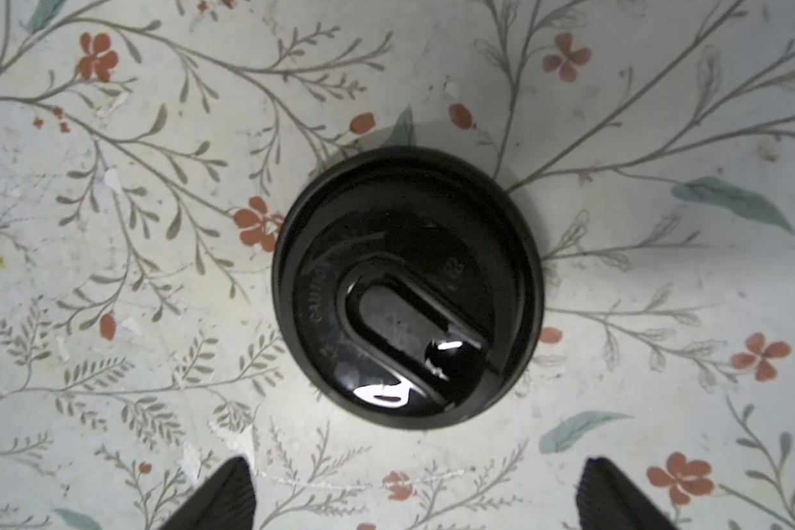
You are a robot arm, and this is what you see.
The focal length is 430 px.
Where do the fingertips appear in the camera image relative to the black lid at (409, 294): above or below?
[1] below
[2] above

1

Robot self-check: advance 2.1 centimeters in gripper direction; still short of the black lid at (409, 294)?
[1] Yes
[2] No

1

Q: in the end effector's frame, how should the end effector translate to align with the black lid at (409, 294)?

left by 0.5 centimeters, then up by 1.6 centimeters

